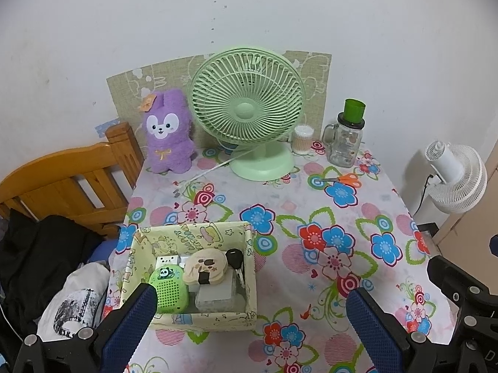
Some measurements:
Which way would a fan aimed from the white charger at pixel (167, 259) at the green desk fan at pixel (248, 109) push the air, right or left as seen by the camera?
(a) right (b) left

(a) right

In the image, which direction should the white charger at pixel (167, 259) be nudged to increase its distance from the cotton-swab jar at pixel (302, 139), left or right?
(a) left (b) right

(a) left

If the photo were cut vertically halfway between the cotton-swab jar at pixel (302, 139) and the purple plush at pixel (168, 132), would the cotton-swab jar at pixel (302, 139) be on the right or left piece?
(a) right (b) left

(a) right

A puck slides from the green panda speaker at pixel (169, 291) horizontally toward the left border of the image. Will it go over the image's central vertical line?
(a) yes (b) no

(b) no

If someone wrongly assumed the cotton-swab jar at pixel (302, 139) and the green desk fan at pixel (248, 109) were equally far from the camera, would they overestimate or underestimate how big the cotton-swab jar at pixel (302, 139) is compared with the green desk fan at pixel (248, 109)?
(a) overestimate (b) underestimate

(b) underestimate

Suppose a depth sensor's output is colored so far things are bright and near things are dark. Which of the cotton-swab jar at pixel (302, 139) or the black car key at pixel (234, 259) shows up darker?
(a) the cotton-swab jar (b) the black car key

(b) the black car key

